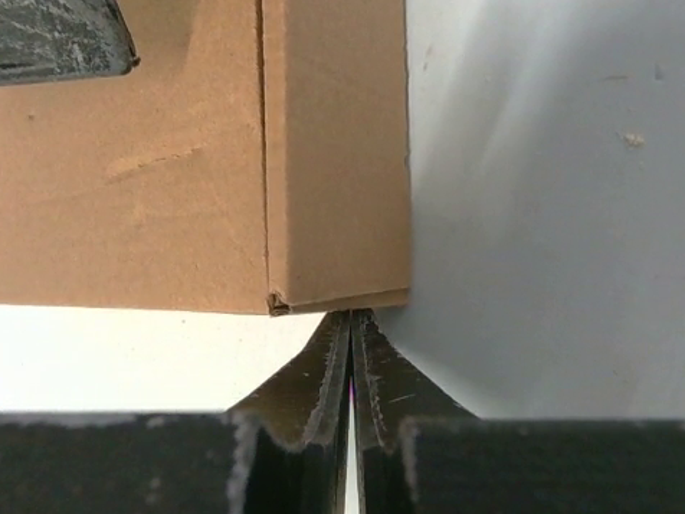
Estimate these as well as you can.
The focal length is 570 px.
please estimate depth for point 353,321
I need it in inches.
5.1 in

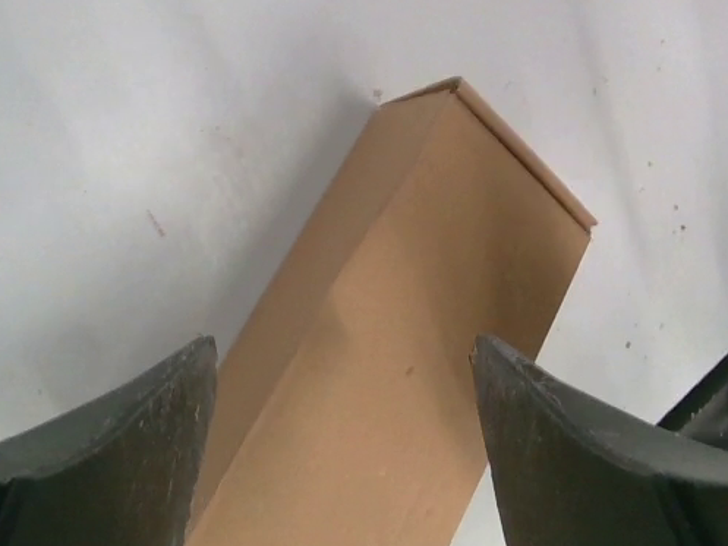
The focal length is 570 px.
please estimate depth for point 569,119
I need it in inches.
11.5 in

